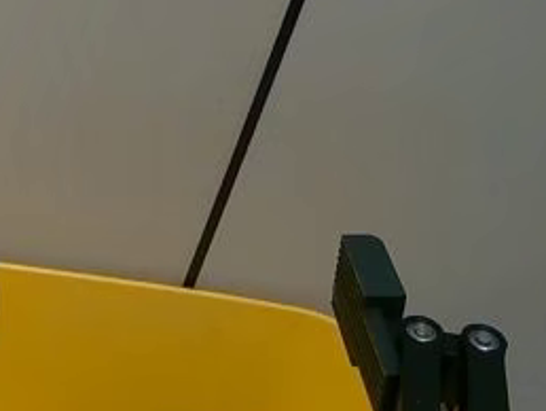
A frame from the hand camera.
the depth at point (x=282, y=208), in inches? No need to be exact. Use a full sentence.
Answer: Measured from the camera, point (x=282, y=208) is 11 inches away.
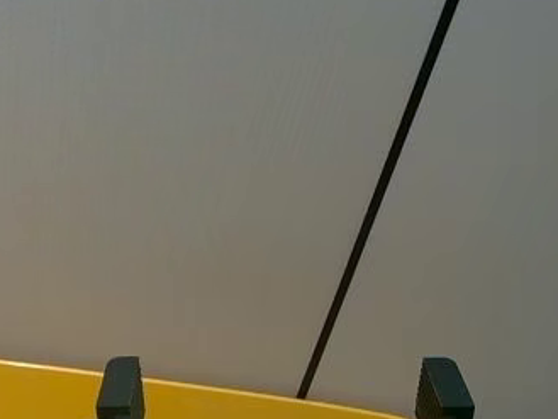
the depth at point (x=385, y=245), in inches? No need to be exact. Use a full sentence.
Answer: Measured from the camera, point (x=385, y=245) is 10 inches away.
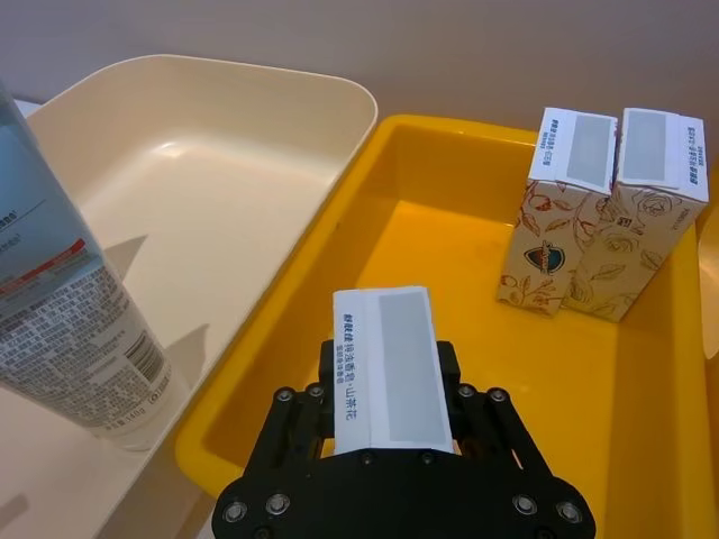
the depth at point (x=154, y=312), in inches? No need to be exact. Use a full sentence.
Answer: Measured from the camera, point (x=154, y=312) is 12 inches away.
